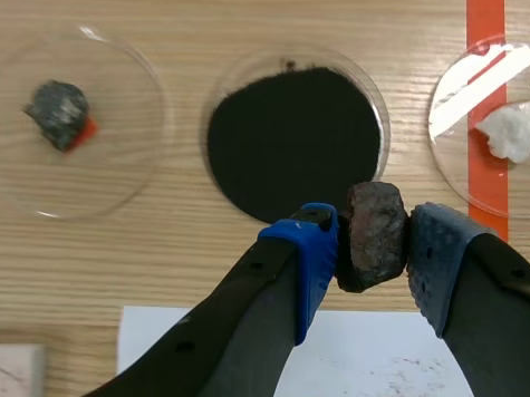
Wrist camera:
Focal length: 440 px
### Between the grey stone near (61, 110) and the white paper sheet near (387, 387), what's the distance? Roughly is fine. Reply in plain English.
Estimated: 19 cm.

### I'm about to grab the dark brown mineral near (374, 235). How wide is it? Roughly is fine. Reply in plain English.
Something like 2 cm.

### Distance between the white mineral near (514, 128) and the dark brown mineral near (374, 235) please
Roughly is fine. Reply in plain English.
Around 12 cm.

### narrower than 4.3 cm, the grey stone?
yes

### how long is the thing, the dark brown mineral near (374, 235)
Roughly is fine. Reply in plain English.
Roughly 3 cm at its longest.

